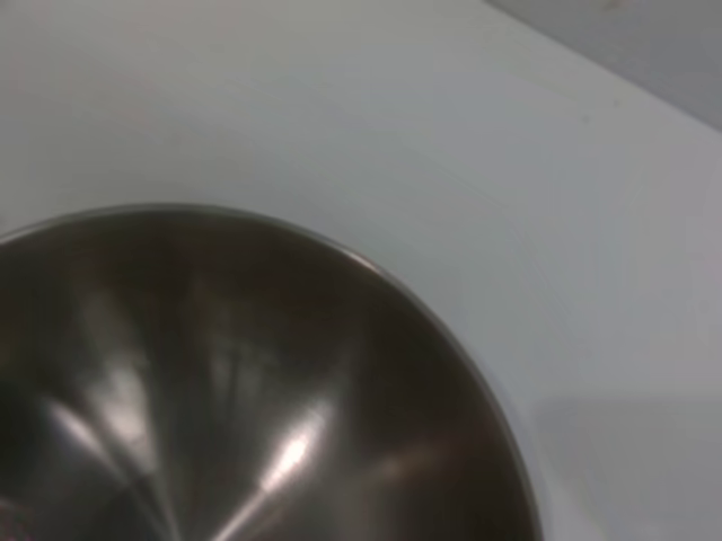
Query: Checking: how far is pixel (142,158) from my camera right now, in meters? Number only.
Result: 0.340
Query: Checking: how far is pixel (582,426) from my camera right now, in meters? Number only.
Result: 0.308
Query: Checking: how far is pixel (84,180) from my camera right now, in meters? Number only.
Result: 0.331
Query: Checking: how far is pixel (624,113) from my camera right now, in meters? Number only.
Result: 0.387
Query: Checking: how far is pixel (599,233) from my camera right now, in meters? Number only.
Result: 0.350
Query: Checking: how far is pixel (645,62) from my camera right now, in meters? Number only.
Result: 0.385
